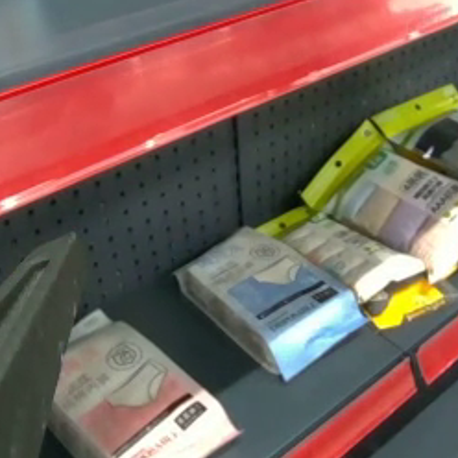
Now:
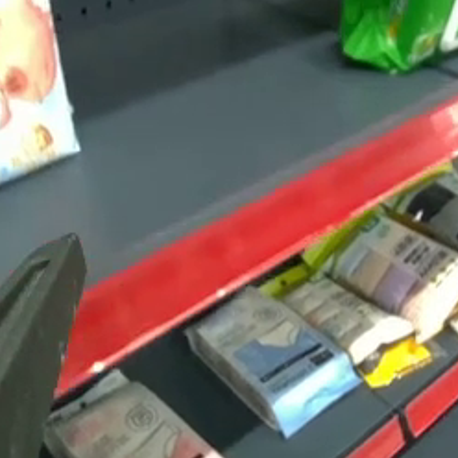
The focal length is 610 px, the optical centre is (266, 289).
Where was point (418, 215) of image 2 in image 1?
[428, 151]
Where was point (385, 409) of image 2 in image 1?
[394, 352]
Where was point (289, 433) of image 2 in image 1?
[288, 375]
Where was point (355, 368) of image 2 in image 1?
[361, 307]
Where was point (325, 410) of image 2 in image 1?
[329, 352]
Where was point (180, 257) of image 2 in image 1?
[150, 61]
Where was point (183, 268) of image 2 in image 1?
[155, 78]
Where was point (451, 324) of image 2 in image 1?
out of view
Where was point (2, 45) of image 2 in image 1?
out of view
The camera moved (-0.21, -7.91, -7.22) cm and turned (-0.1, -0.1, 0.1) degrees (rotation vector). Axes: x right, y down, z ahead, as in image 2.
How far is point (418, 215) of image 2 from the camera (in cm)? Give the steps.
Same point in image 1: (428, 151)
Lens distortion: small
With the camera's turn undone = (428, 151) rotated by (0.1, 0.1, -0.1) degrees = (429, 150)
Shift in y = 150 − 215 = -65 px
Pixels from centre = 150 − 289 = -139 px
Depth = (focal length × move down − pixels from centre × move ahead) / shift = (610 × (-7.91) − (-139) × (-7.22)) / (-65) = (-4825.1 − 1003.58) / (-65) = -5828.68 / (-65) = 89.7 cm
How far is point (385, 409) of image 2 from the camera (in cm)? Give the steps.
Same point in image 1: (394, 352)
Lens distortion: small
With the camera's turn undone = (394, 352) rotated by (0.1, 0.1, -0.1) degrees = (395, 351)
Shift in y = 351 − 409 = -58 px
Pixels from centre = 351 − 289 = 62 px
Depth = (focal length × move down − pixels from centre × move ahead) / shift = (610 × (-7.91) − 62 × (-7.22)) / (-58) = (-4825.1 − (-447.64)) / (-58) = -4377.46 / (-58) = 75.5 cm
